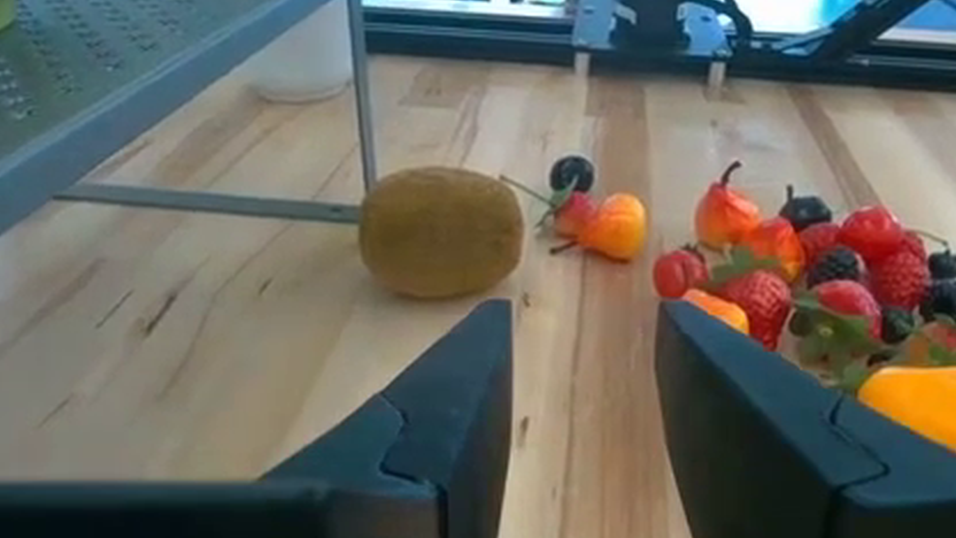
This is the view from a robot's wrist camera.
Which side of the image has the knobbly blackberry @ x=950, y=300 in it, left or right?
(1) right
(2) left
(1)
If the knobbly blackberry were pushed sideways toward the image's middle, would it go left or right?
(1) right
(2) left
(2)
